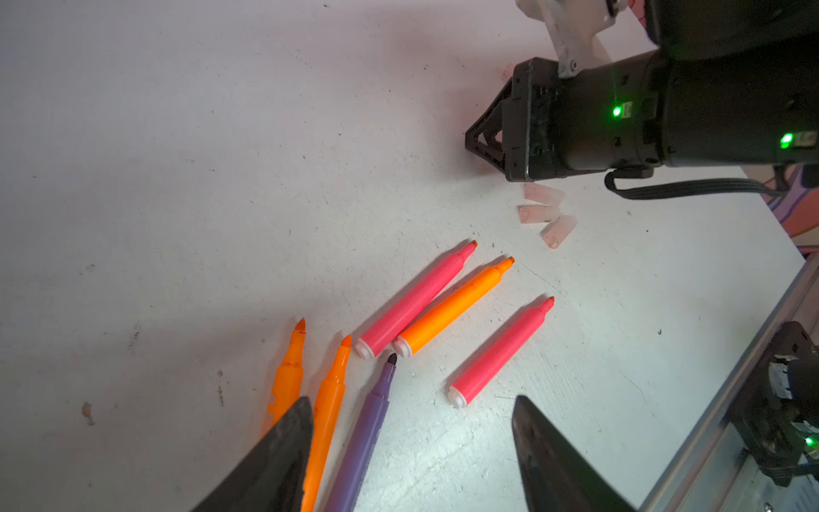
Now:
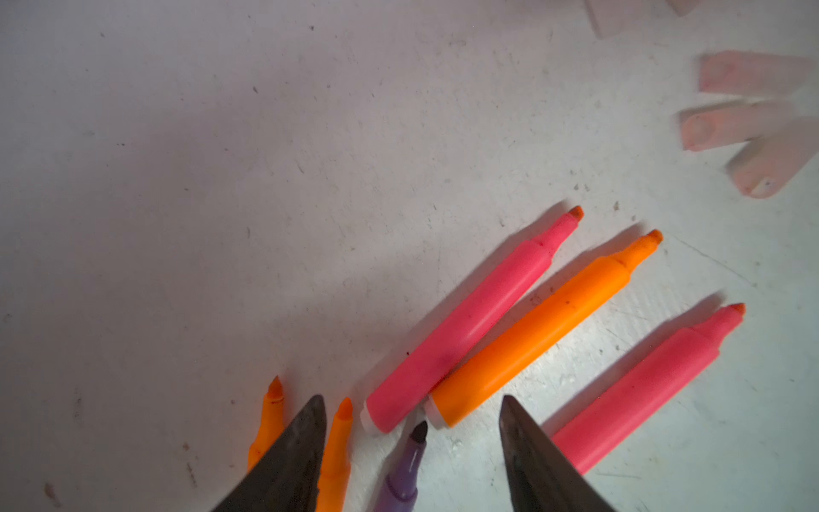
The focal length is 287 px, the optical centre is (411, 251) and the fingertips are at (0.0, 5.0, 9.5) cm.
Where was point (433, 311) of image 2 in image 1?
[400, 290]
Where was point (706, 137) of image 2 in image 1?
[529, 218]
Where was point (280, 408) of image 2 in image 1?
[303, 338]
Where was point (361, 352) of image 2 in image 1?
[355, 312]
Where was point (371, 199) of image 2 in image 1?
[366, 224]
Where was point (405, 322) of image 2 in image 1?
[383, 295]
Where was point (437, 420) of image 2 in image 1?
[403, 350]
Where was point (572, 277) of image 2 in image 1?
[474, 277]
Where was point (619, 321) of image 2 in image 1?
[499, 305]
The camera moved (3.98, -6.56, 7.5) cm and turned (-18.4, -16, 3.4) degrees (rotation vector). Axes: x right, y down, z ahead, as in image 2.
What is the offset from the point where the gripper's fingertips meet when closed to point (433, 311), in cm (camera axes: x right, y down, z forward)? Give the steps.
In image 1: (400, 290)
Lens distortion: small
Corrected for the turn = (400, 290) rotated by (18.4, 16, -3.4) degrees = (482, 194)
Disparity in y = 194 − 311 = -117 px
Pixels from centre = 194 − 251 = -57 px
Depth = (focal length × move down − pixels from centre × move ahead) ÷ disparity = (287 × (-6.56) − (-57) × 7.5) ÷ (-117) = (-1882.72 − (-427.5)) ÷ (-117) = -1455.22 ÷ (-117) = 12.4 cm
Right of the camera ≈ 0.9 cm
Down from the camera ≈ 2.4 cm
Offset = (right, down, depth) − fingertips = (0.9, 2.4, 12.4) − (0.0, 5.0, 9.5) = (0.9, -2.6, 2.9) cm
Between the fingers? no
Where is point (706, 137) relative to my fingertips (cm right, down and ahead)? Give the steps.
In image 1: (529, 218)
Lens distortion: small
Corrected for the turn = (529, 218) rotated by (18.4, 16, -3.4) degrees = (654, 87)
Disparity in x = 654 − 706 = -52 px
Pixels from centre = 654 − 411 = 243 px
Depth = (focal length × move right − pixels from centre × move ahead) ÷ disparity = (287 × 3.98 − 243 × 7.5) ÷ (-52) = (1142.26 − 1822.5) ÷ (-52) = -680.24 ÷ (-52) = 13.1 cm
Right of the camera ≈ 13.5 cm
Down from the camera ≈ -4.9 cm
Offset = (right, down, depth) − fingertips = (13.5, -4.9, 13.1) − (0.0, 5.0, 9.5) = (13.5, -9.9, 3.6) cm
Between the fingers? no
